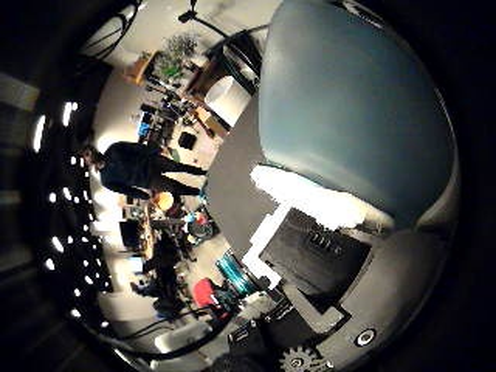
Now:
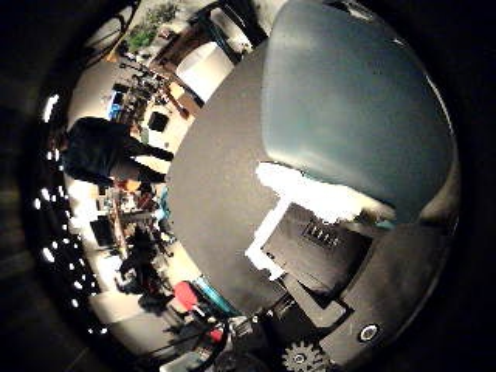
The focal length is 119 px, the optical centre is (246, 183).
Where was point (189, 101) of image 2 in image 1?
[216, 124]
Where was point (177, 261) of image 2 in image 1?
[199, 265]
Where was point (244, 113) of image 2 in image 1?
[256, 135]
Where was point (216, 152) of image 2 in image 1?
[241, 158]
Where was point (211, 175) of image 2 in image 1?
[238, 172]
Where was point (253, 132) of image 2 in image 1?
[261, 145]
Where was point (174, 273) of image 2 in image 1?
[194, 278]
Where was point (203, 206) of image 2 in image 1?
[233, 191]
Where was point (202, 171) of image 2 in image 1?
[232, 170]
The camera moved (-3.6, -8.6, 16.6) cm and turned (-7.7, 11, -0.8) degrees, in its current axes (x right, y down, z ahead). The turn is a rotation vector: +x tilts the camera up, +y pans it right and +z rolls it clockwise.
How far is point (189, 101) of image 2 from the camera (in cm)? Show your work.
In image 1: (216, 124)
Lens distortion: too large to triangulate
Depth by eye ≈ 92.6 cm
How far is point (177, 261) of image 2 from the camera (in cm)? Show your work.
In image 1: (199, 265)
Lens distortion: too large to triangulate
Depth by eye ≈ 173.7 cm
